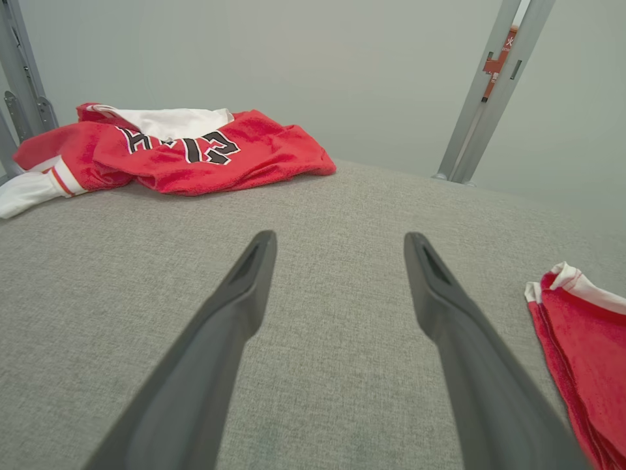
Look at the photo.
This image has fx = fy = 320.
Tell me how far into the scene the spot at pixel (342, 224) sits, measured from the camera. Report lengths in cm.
Approx. 29.6 cm.
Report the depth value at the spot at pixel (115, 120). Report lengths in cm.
Approx. 33.8 cm.
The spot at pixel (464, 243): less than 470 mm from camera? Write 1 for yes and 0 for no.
1
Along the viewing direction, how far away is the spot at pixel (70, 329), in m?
Approx. 0.196 m.
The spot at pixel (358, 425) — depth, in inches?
Approx. 6.8 in.
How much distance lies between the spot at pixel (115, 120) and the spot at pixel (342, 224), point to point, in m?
Approx. 0.264 m.
